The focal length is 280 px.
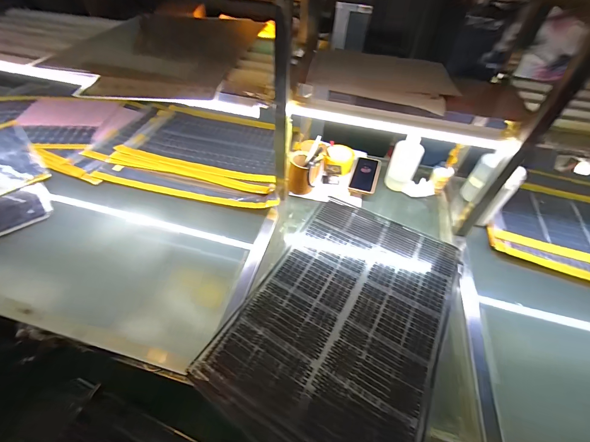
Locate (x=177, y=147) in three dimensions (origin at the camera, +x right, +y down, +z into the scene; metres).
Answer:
(-0.413, -0.260, 0.985)

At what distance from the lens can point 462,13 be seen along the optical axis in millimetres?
1393

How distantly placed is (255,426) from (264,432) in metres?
0.017

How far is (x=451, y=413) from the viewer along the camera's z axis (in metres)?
0.493

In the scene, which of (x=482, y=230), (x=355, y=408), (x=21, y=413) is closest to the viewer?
(x=355, y=408)

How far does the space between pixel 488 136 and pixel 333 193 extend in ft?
1.310

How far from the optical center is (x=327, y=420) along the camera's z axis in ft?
1.544

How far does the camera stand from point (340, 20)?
1496 mm

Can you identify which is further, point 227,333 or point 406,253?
point 406,253

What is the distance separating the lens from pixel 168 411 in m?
1.013

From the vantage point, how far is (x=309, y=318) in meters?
0.591

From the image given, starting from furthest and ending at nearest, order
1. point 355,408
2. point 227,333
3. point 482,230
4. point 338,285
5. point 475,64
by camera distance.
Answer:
1. point 475,64
2. point 482,230
3. point 338,285
4. point 227,333
5. point 355,408

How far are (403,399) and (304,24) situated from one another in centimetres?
88.4

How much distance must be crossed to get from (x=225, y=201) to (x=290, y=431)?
1.855ft

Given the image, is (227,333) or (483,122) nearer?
(227,333)

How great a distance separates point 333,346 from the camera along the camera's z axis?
554mm

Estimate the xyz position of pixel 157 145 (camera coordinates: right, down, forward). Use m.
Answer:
(-0.481, -0.264, 0.979)

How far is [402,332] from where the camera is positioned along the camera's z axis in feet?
1.905

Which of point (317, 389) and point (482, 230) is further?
point (482, 230)

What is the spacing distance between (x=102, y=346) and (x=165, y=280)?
202 millimetres

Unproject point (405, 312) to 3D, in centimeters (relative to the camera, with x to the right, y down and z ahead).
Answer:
(24.1, 19.9, 61.1)

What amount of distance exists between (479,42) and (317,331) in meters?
1.274

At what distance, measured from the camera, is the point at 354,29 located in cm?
149.8
